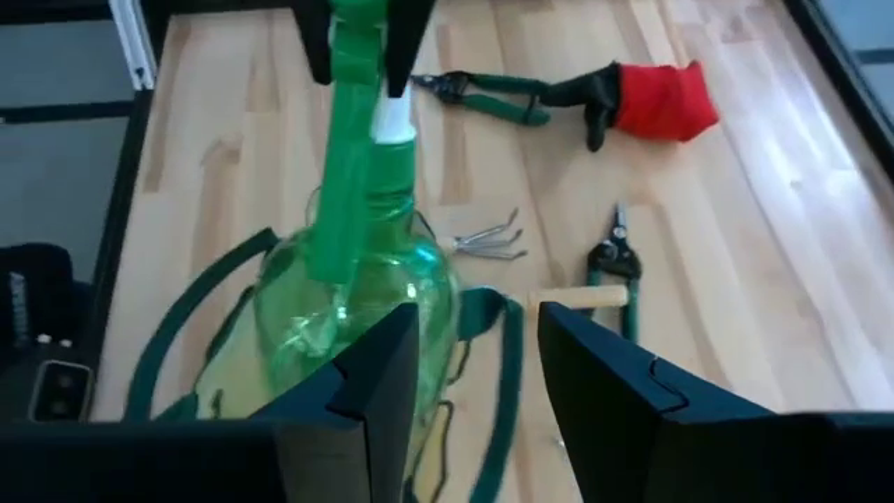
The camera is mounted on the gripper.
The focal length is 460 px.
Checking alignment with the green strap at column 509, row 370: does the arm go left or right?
Right.

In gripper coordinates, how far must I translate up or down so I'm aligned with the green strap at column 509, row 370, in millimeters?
Down 87 millimeters.

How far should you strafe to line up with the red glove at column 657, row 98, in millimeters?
Right 187 millimeters.

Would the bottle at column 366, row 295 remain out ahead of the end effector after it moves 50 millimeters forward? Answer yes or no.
No.

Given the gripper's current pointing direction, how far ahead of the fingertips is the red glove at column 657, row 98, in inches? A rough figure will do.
Roughly 14 inches.

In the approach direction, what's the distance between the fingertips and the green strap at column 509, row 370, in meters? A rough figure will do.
Roughly 0.10 meters.

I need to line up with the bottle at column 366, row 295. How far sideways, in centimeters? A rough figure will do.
Left 4 centimeters.

